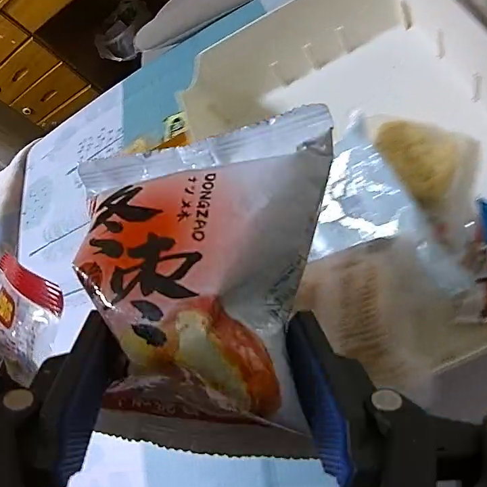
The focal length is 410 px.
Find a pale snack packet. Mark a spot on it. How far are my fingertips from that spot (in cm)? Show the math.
Where the fingertips would meet: pixel (204, 326), depth ≈ 12.9 cm
Pale snack packet: pixel (190, 260), depth ≈ 9.5 cm
Ahead = object depth - fingertip depth = 9.5 - 12.9 = -3.4 cm
Right of the fingertips ≈ -0.4 cm
Down from the fingertips ≈ -2.5 cm
Total distance = √(ahead² + right² + down²) = √((-3.4)² + (-0.4)² + (-2.5)²) = 4.2 cm
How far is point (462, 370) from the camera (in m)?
0.226
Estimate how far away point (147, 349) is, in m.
0.092
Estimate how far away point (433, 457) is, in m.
0.056
